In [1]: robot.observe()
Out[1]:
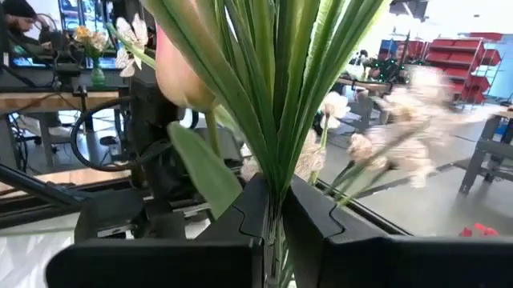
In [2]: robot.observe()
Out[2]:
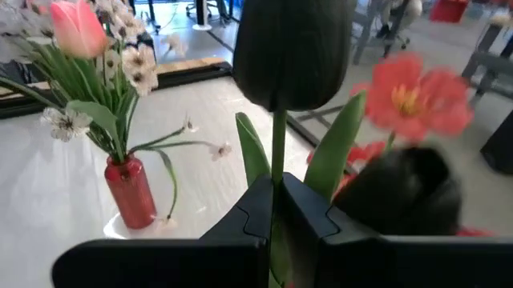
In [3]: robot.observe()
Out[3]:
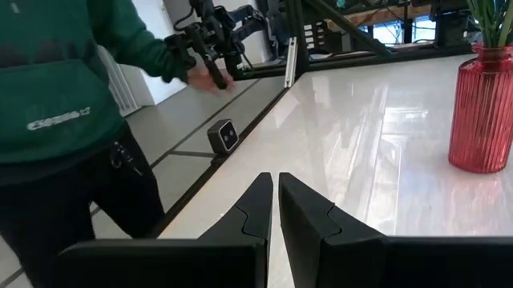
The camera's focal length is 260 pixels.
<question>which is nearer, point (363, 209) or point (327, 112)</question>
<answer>Point (363, 209)</answer>
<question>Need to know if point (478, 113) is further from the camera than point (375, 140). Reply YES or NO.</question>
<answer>NO</answer>
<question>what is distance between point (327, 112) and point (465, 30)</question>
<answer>Roughly 1.4 feet</answer>
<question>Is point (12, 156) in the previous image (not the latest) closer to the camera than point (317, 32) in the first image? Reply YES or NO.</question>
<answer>NO</answer>
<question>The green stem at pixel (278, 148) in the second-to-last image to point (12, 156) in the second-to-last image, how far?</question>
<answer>Roughly 2.3 feet</answer>
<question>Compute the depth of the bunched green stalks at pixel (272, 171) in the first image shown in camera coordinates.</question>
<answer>Roughly 0.3 feet</answer>
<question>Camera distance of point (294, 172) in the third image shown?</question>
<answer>Roughly 1.1 feet</answer>
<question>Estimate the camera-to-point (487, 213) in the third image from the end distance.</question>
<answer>Roughly 6.9 feet</answer>
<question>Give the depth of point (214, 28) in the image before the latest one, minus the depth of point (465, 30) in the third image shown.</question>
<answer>9.9 feet</answer>
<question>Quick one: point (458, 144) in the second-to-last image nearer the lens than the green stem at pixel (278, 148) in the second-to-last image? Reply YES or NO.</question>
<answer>NO</answer>
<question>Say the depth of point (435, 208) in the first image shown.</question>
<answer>Roughly 6.9 feet</answer>
